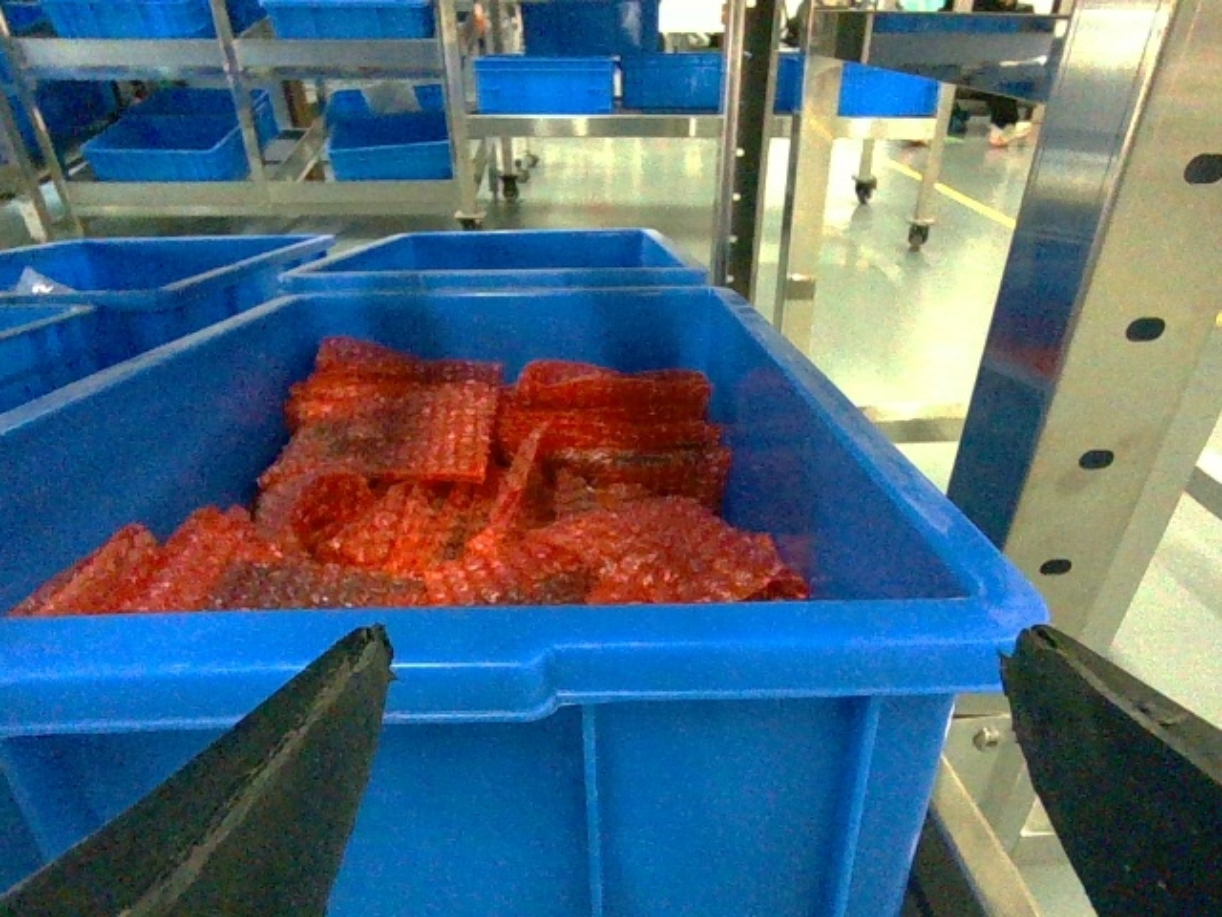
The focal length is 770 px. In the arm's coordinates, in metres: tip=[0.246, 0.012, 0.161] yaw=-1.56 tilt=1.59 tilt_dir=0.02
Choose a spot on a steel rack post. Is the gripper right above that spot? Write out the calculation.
Steel rack post: at (1108, 383)
Where the gripper would land: below the image
Error right in the image ≈ 0.153 m
Error up in the image ≈ 0.169 m
Image right, in the arm's axes = (cos(yaw), sin(yaw)) = (cos(-1.56), sin(-1.56)) = (0.011, -1.000)
Image up, in the arm's axes = (-sin(yaw), cos(yaw)) = (1.000, 0.011)
Move = error right * image right + error up * image up = 0.153 * (0.011, -1.000) + 0.169 * (1.000, 0.011) = (0.171, -0.151) m
New position = tip + move = (0.246, 0.012) + (0.171, -0.151) = (0.417, -0.139) m
Distance to move = sqrt(0.171^2 + (-0.151)^2) = 0.228 m
Lined up (within 0.02 m)? 0.228 >= 0.02, so no
